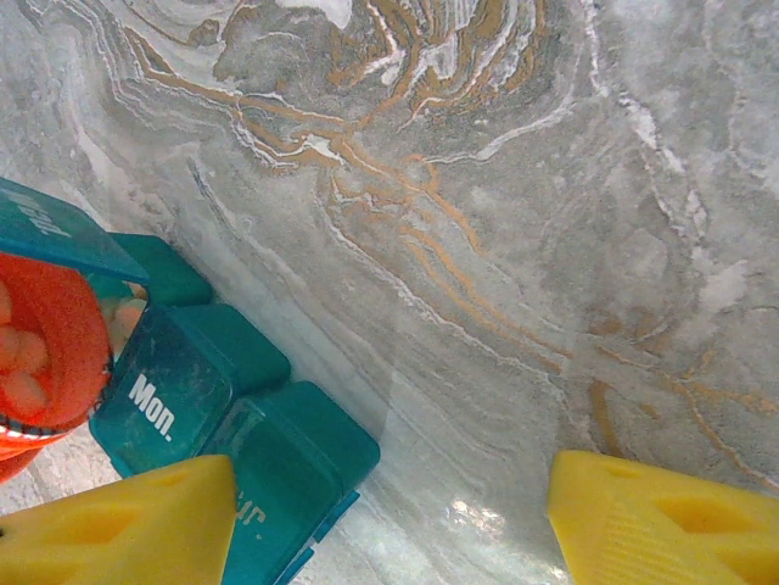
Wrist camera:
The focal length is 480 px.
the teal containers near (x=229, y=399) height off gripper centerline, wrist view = up 12 millimetres
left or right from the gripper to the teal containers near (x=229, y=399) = left
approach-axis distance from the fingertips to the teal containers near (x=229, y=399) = 8 millimetres
